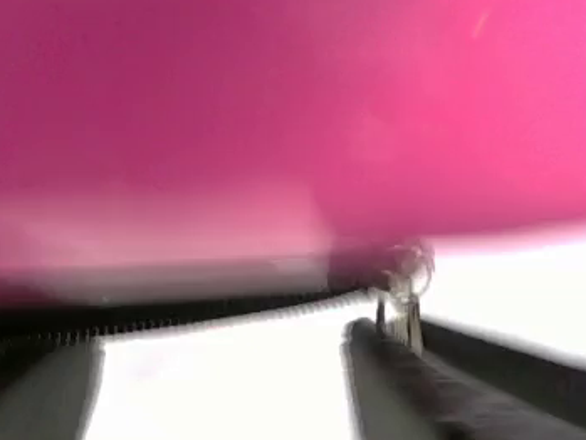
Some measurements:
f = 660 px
Point (175, 439) is how far from the camera in centimeters? That's 25.0 centimeters.
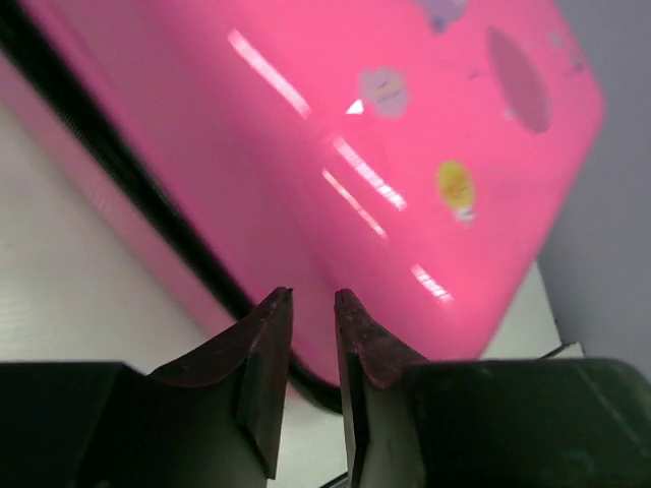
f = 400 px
Point (305, 261) is how far from the camera in centimeters? That's 17.9 centimeters.
